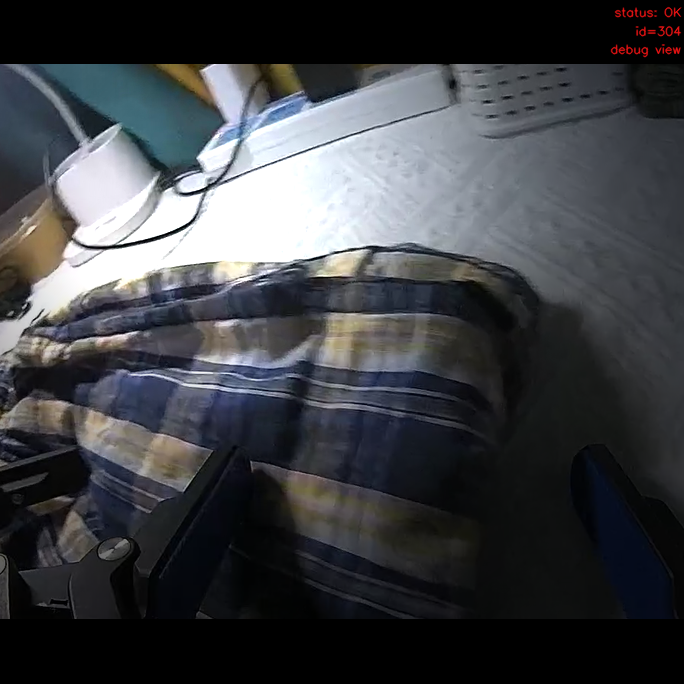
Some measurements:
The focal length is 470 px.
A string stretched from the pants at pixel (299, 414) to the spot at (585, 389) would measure 81 mm.
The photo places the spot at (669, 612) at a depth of 53 mm.
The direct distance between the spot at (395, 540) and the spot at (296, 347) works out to 59 mm.
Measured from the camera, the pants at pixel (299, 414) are 112 mm away.
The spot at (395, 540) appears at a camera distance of 86 mm.
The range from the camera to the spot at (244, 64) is 314 mm.
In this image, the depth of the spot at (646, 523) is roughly 70 mm.
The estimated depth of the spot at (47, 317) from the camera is 179 mm.
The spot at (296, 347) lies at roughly 126 mm from the camera.
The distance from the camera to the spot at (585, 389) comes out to 124 mm.
